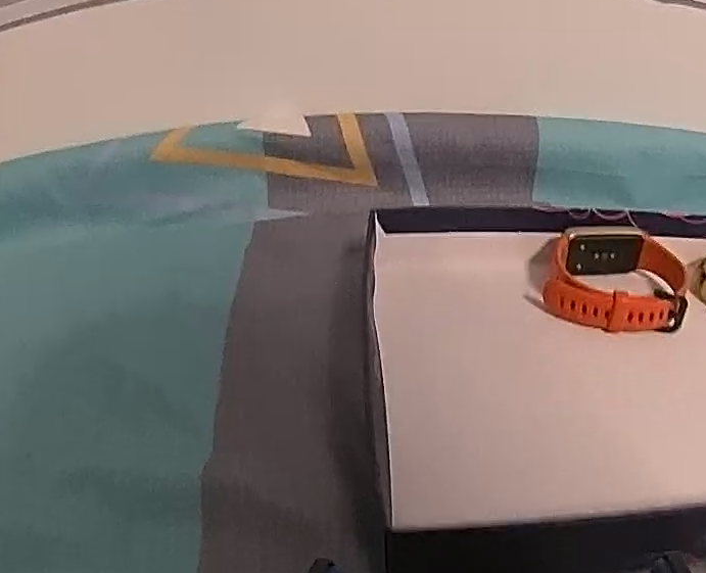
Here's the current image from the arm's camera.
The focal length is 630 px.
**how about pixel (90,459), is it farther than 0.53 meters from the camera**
no

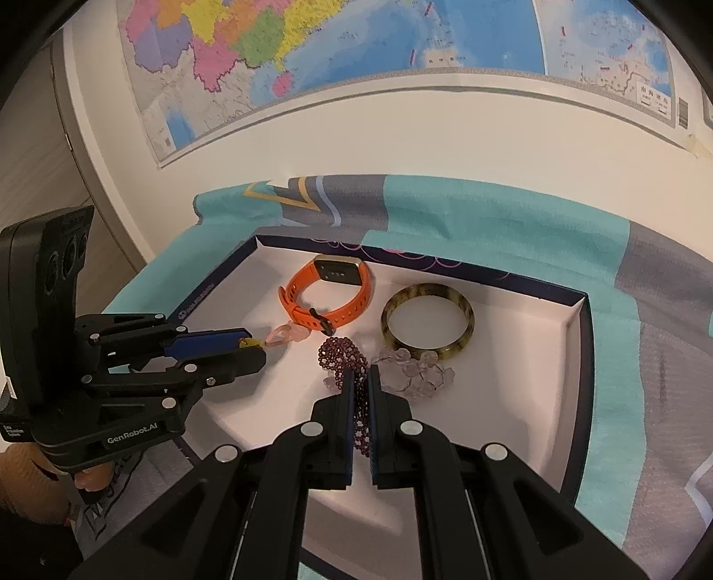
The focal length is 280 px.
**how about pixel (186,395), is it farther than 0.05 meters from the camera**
yes

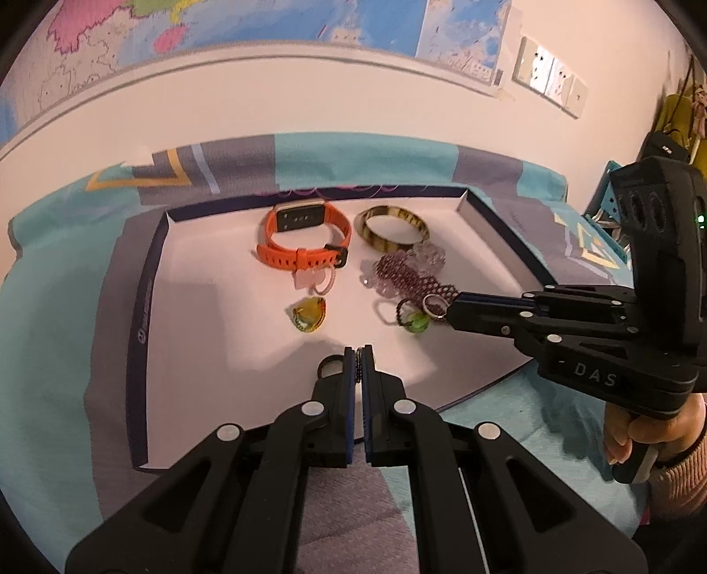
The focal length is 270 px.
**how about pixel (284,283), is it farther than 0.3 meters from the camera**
no

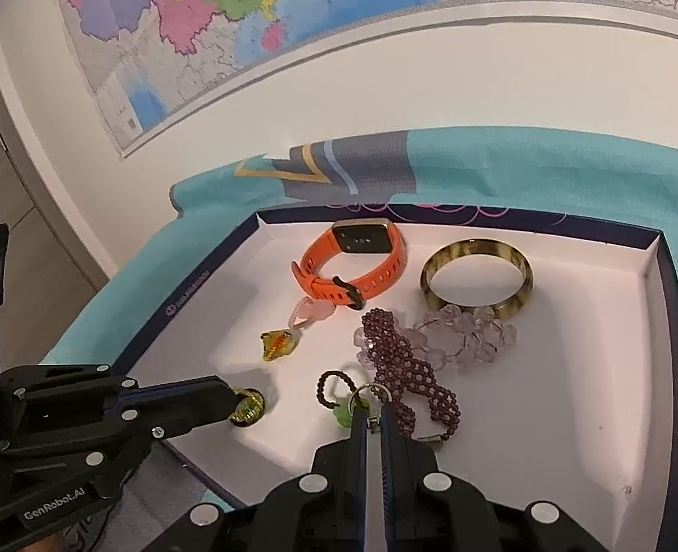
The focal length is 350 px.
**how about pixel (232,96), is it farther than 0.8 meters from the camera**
no

